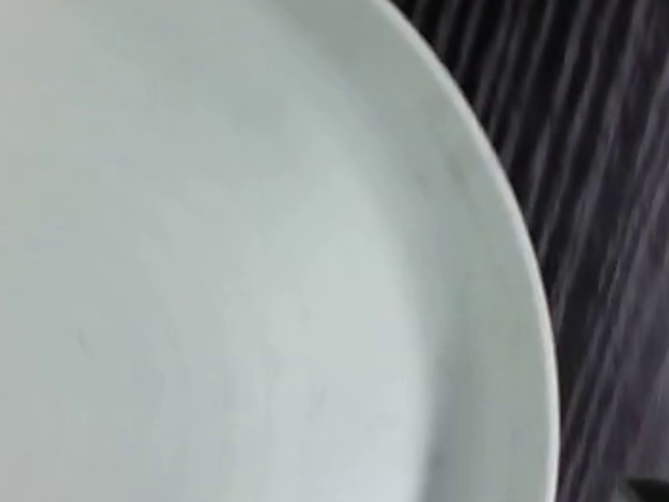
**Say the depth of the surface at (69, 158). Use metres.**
0.210

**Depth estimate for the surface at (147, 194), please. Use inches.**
8.3

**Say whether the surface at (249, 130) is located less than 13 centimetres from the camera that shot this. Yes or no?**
No

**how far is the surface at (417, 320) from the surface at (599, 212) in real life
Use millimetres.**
39

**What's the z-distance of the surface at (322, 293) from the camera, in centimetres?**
21.4

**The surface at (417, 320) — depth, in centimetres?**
21.5

